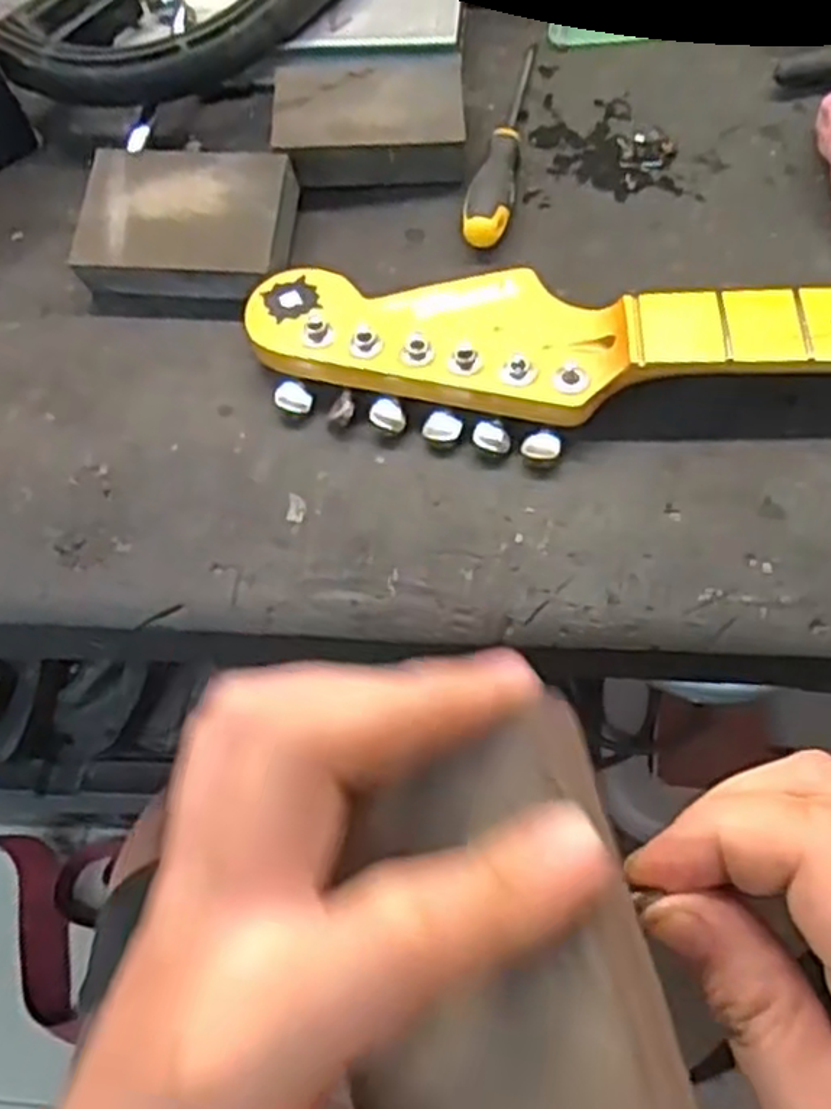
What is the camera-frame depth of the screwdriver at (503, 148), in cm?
52.5
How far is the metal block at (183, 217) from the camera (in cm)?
49.1
